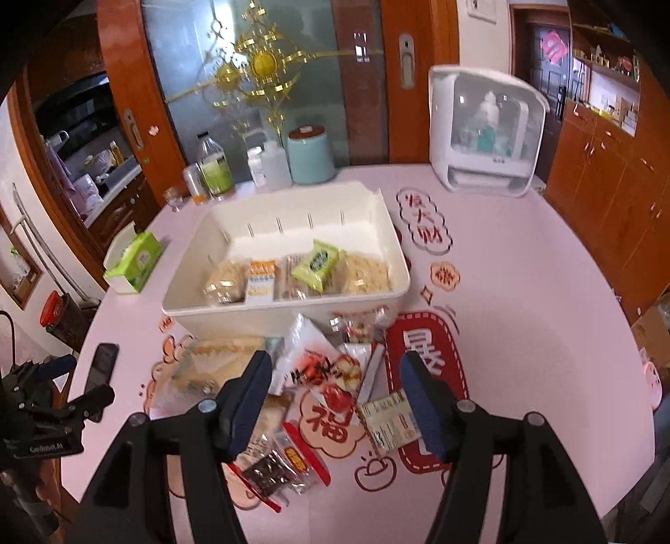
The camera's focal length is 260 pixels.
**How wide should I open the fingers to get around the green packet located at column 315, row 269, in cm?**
4.2 centimeters

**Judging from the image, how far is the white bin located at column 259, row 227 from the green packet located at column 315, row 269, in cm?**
20.3 centimeters

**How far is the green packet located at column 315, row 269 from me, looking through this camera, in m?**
0.324 meters

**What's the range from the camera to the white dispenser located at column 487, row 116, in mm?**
382 millimeters

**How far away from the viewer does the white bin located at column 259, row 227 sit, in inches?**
18.2 inches

